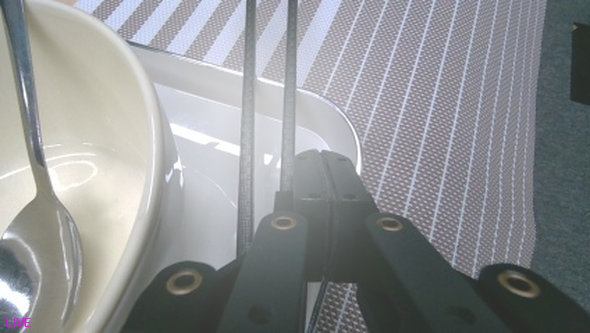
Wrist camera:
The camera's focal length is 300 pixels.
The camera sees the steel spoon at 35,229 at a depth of 9 cm.
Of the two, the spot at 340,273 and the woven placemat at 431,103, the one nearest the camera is the spot at 340,273.
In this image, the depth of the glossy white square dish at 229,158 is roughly 14 cm.
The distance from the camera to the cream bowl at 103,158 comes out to 12 cm.
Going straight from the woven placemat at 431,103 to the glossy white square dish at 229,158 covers 10 cm.
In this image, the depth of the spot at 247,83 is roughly 11 cm.
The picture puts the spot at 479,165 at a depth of 14 cm.
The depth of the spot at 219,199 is 13 cm.
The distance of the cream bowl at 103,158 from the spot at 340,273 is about 11 cm.
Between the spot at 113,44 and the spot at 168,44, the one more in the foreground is the spot at 113,44.
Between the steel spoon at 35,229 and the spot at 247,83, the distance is 8 cm.
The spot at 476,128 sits 15 cm from the camera.
